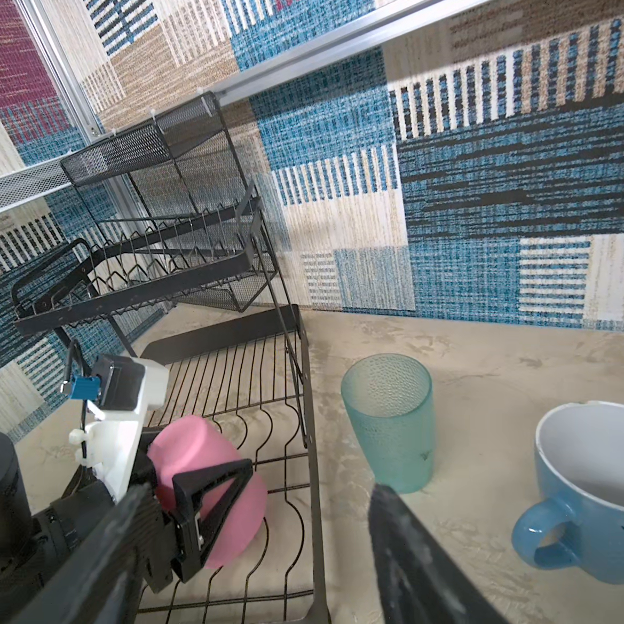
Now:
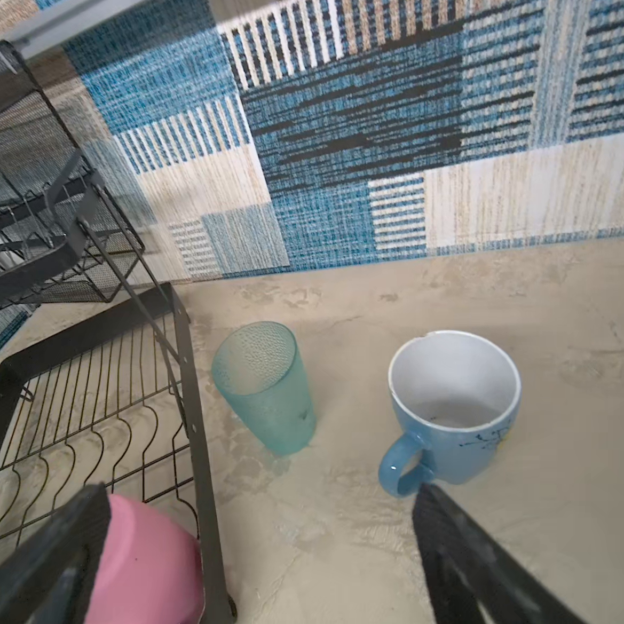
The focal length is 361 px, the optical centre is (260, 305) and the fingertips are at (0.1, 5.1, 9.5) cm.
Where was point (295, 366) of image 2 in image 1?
[426, 404]
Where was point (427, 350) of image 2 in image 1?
[588, 419]
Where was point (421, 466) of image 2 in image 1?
[562, 545]
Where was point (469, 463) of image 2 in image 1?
out of view
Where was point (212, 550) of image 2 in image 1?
[317, 562]
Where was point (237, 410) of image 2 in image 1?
[358, 432]
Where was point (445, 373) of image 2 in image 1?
[605, 450]
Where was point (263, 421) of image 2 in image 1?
[384, 449]
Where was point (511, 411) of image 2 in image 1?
out of view
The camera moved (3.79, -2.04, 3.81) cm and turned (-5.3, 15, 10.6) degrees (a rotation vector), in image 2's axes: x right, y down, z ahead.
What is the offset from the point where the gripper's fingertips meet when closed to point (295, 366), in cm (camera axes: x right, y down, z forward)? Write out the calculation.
In image 1: (426, 404)
Lens distortion: small
With the camera's turn undone = (426, 404) rotated by (5.3, -15, -10.6) degrees = (331, 342)
Disparity in x = 331 - 295 = 36 px
Pixels from centre = 331 - 260 = 71 px
Depth = (focal length · move right - pixels from centre · move ahead) / disparity = (361 · 3.79 - 71 · 3.81) / 36 = (1368.19 - 270.51) / 36 = 1097.68 / 36 = 30.5 cm
Right of the camera ≈ 3.0 cm
Down from the camera ≈ 4.8 cm
Offset = (right, down, depth) - fingertips = (3.0, 4.8, 30.5) - (0.1, 5.1, 9.5) = (2.9, -0.3, 21.0) cm
Is that point where the fingertips would close? no
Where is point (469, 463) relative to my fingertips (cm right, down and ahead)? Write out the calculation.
In image 1: out of view, so can't triangulate
Depth ≈ 25.7 cm
Right of the camera ≈ 14.9 cm
Down from the camera ≈ 10.5 cm
Offset = (right, down, depth) - fingertips = (14.9, 10.5, 25.7) - (0.1, 5.1, 9.5) = (14.8, 5.4, 16.2) cm
Is that point where the fingertips would close? no
